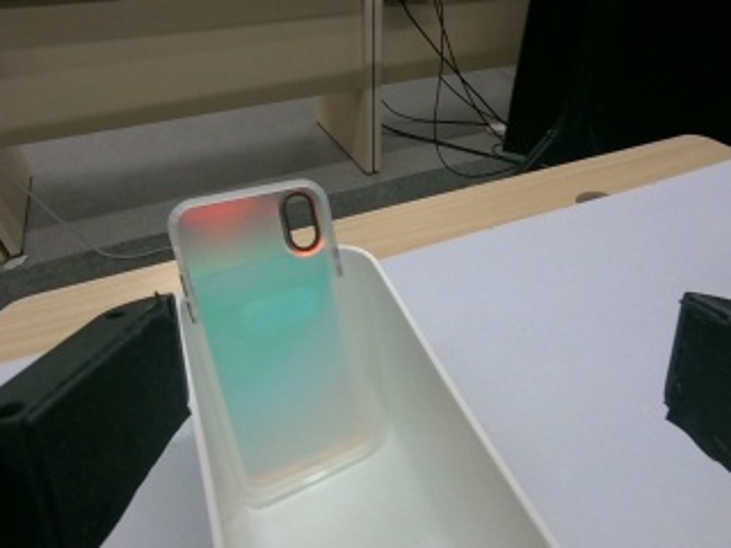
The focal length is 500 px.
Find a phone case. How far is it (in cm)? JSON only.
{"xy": [259, 275], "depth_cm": 24.0}
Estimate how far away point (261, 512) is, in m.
0.25
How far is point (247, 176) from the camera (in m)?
1.89
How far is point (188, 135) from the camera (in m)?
2.16
